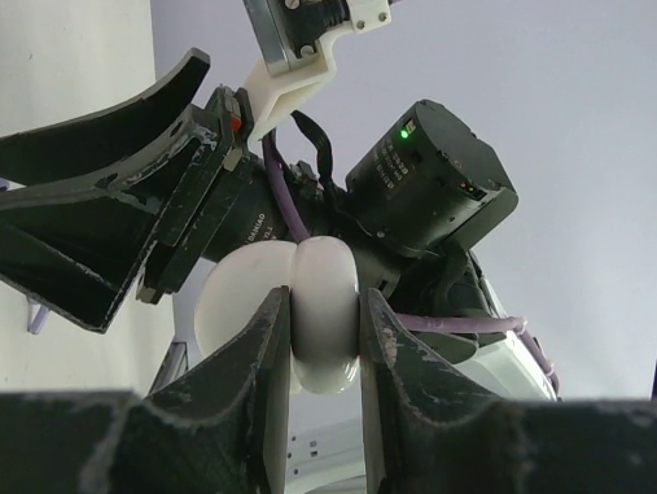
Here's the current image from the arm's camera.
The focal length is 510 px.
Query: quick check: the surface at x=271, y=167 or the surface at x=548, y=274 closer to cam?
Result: the surface at x=271, y=167
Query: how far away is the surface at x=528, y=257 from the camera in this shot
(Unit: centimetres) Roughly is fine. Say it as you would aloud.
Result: ninety centimetres
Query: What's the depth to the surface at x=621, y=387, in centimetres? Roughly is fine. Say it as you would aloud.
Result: ninety-nine centimetres
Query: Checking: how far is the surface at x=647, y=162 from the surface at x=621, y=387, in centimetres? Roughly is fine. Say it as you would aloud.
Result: forty-four centimetres
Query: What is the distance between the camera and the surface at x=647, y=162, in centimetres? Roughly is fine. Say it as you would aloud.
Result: eighty-eight centimetres
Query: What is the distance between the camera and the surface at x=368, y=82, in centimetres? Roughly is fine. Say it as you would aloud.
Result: eighty centimetres
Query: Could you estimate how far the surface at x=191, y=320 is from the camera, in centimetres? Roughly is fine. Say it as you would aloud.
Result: eighty-six centimetres
